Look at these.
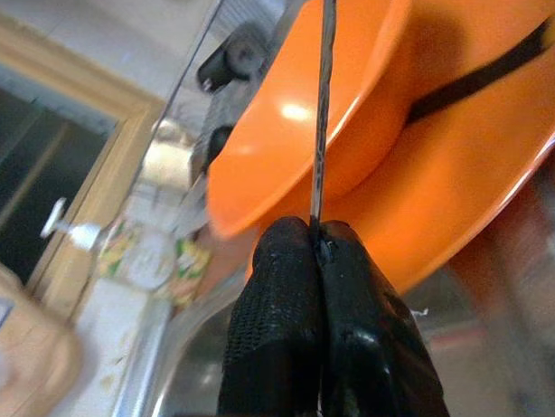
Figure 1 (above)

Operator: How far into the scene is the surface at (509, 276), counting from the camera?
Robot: 12 cm
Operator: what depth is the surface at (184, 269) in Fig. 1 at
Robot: 44 cm
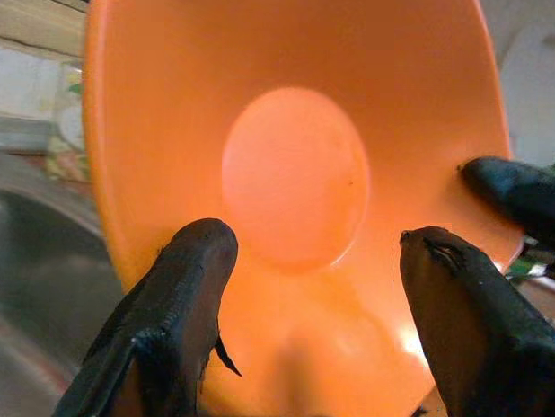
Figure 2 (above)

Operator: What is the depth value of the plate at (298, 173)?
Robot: 17 cm
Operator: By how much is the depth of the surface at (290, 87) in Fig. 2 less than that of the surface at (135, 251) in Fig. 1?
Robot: 25 cm
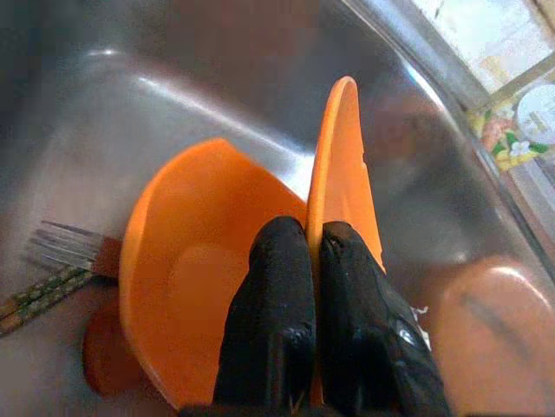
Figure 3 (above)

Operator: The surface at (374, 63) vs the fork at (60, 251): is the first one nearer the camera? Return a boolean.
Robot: false
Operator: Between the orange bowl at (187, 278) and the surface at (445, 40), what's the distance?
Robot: 39 cm
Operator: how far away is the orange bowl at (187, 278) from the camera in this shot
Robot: 19 cm
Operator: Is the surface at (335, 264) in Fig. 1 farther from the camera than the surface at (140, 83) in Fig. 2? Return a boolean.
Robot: false
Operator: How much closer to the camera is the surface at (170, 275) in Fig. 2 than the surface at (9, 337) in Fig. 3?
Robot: 9 cm
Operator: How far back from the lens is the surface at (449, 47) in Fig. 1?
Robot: 19 cm
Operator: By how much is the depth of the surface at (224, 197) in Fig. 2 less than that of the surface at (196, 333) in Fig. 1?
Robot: 24 cm
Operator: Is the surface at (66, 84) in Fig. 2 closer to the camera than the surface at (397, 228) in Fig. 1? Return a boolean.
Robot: false
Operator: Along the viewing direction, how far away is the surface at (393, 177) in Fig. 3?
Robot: 36 cm
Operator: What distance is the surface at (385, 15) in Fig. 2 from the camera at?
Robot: 17 cm
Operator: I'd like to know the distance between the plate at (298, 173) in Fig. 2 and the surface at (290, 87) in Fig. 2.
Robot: 4 cm
